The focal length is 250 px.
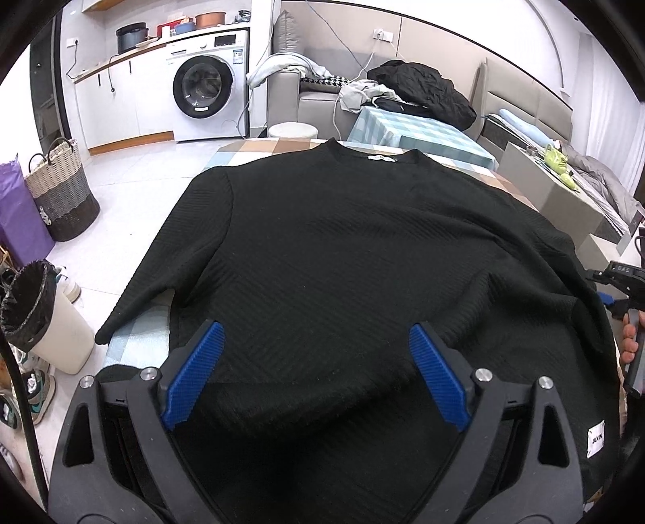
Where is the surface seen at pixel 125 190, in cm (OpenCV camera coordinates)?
(-137.1, -44.4, 136.0)

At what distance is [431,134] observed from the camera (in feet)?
3.792

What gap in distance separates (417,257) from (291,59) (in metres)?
1.798

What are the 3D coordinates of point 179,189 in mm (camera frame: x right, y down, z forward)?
(-870, -404, 1381)

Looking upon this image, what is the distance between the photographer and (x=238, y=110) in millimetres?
1734

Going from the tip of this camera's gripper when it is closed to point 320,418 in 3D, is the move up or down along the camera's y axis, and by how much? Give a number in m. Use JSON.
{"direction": "down", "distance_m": 0.075}

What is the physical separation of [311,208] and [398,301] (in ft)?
0.584

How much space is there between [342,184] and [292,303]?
0.245m

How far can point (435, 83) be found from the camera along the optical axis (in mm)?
1439

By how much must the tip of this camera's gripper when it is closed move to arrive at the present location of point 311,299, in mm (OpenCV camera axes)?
(-3, 9, 95)

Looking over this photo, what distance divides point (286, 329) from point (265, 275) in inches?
2.62

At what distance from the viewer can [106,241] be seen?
100.7cm

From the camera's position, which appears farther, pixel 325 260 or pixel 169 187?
pixel 169 187

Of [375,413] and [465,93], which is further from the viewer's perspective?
[465,93]

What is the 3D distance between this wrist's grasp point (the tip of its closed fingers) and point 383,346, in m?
0.090

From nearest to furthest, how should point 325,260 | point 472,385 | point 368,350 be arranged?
point 472,385 < point 368,350 < point 325,260

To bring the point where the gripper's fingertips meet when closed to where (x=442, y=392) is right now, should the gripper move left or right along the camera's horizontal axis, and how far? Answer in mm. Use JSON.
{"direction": "right", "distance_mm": 48}

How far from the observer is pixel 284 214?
0.326 metres

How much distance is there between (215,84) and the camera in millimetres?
1561

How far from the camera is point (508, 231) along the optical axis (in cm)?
34.3

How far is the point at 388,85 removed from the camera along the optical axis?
1523 mm

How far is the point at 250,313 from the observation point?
206mm

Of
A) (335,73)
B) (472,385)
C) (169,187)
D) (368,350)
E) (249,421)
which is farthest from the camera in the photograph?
(335,73)

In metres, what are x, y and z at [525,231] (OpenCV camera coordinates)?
(0.420, -0.040, 0.362)

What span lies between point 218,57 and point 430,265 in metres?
2.026

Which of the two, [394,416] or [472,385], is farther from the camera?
[394,416]

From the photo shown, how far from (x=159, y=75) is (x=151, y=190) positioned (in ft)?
3.969
